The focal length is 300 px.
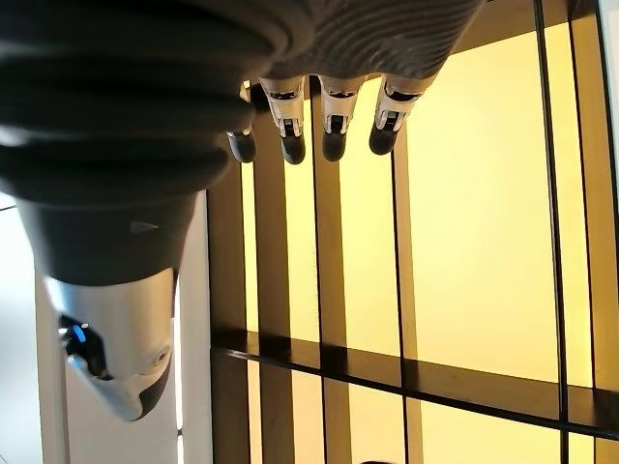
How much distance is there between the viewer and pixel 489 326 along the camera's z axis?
0.676 meters

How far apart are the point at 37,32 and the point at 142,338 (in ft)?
0.191

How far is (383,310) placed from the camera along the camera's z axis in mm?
799

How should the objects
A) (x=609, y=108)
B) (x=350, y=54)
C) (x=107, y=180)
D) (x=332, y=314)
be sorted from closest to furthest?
(x=107, y=180)
(x=350, y=54)
(x=609, y=108)
(x=332, y=314)

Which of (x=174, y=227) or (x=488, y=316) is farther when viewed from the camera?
(x=488, y=316)

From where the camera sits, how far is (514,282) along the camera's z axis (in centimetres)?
65.3

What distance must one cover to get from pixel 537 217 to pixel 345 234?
0.419 m

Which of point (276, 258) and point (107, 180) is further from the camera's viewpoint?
point (276, 258)

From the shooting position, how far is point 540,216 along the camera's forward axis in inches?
24.77

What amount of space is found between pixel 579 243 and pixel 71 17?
793 millimetres

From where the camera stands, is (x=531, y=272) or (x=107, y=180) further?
(x=531, y=272)

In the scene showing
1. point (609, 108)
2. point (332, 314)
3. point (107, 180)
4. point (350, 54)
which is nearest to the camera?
point (107, 180)

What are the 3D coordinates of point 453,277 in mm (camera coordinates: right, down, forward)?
(369, 73, 716)

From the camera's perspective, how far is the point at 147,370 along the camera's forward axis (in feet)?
0.247

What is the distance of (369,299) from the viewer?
81.6 centimetres

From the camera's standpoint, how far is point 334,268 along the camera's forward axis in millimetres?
849

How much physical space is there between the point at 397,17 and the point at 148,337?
8.8cm

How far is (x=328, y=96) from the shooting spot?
0.401ft

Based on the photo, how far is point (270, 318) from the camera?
921mm

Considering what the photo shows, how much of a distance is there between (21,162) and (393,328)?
82.8 centimetres

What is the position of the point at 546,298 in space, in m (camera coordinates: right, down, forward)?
(0.512, 0.105, 0.622)

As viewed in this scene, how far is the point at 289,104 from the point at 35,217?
102 millimetres

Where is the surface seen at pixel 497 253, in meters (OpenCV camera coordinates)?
(0.442, 0.015, 0.669)
